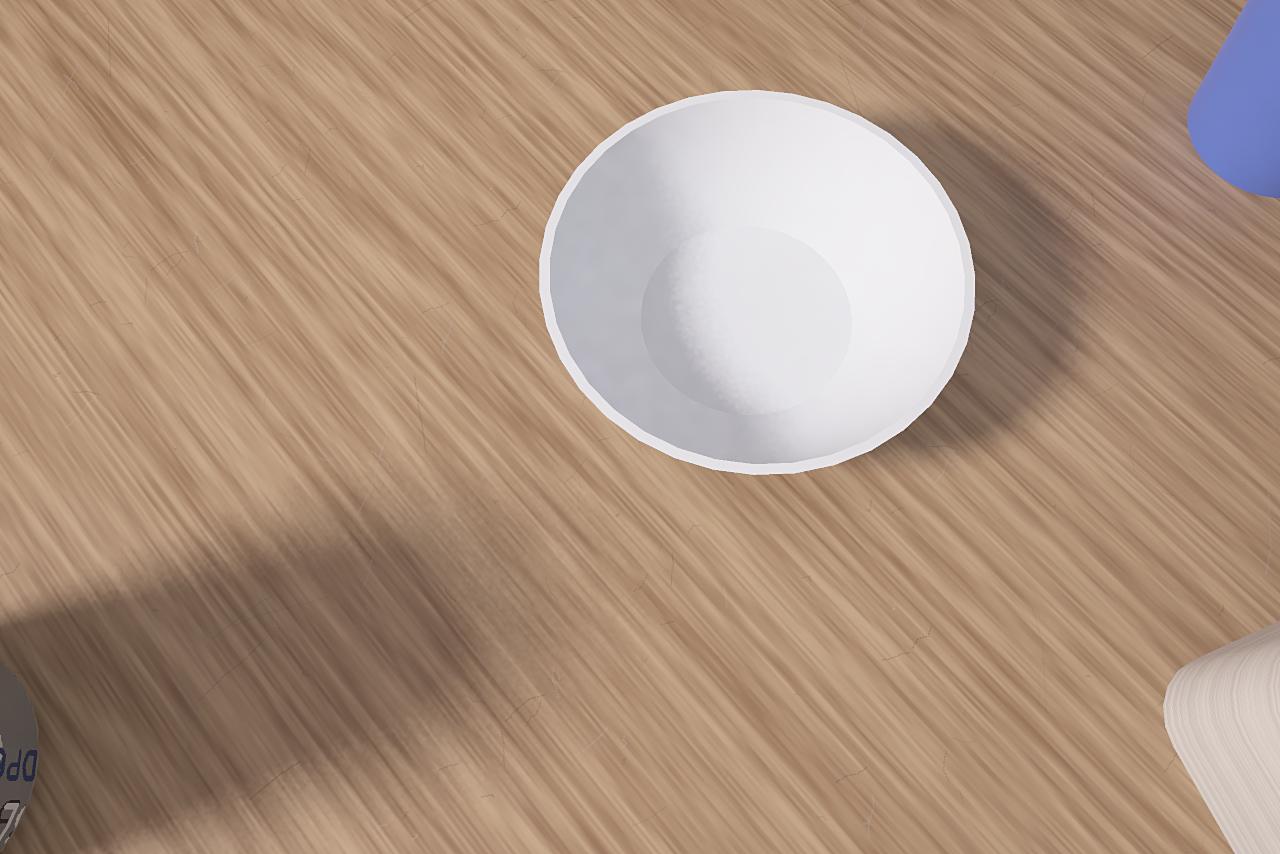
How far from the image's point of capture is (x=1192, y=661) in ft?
0.925

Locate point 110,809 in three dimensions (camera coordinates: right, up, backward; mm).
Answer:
(-145, -105, -272)

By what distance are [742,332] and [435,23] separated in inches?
6.63

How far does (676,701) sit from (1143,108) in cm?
26.3

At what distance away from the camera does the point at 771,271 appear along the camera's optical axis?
32.4 centimetres

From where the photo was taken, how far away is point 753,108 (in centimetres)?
31.2

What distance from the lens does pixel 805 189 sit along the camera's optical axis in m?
0.324

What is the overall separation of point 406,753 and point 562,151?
20.3cm

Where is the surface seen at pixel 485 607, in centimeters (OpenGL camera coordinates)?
(-4.5, -5.3, -29.0)

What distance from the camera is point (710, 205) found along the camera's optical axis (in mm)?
328

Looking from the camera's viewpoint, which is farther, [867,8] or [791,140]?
[867,8]

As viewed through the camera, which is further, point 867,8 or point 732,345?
point 867,8

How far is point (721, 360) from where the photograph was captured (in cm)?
31.3

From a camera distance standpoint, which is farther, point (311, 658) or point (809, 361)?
point (809, 361)

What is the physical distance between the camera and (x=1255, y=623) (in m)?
0.287

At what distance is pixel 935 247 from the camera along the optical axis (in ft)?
0.983

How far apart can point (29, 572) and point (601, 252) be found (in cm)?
19.7
